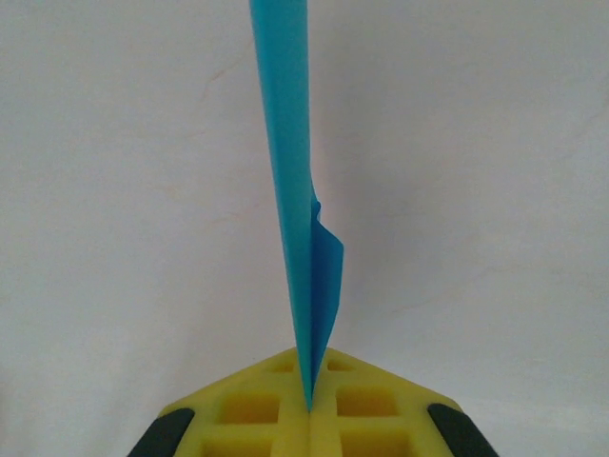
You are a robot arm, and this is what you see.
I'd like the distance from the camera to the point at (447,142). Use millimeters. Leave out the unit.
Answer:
177
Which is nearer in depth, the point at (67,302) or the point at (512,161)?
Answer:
point at (512,161)
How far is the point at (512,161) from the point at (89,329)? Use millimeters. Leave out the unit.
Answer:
253
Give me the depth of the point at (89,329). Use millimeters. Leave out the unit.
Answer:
228
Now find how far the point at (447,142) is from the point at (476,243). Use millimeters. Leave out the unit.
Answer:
50
